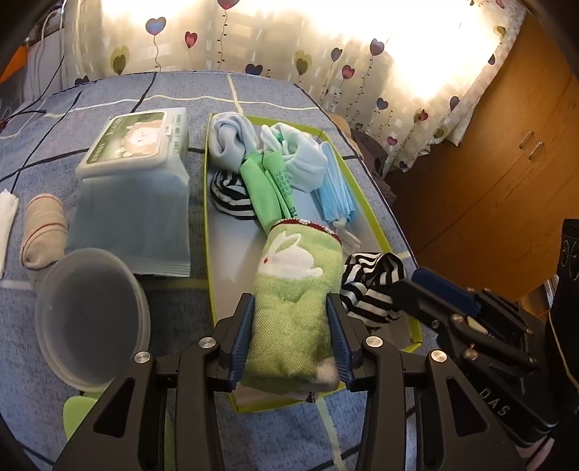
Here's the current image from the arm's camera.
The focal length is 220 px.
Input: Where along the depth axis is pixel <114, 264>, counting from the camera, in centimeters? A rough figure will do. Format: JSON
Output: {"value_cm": 8}
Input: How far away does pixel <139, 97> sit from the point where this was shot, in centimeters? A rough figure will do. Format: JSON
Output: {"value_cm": 25}
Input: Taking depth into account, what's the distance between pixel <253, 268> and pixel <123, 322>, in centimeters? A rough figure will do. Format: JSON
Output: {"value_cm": 11}
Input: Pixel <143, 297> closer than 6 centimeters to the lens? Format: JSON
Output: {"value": false}
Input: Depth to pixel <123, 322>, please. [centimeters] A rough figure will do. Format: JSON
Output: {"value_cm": 7}
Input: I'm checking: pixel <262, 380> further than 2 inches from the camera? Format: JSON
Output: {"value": true}
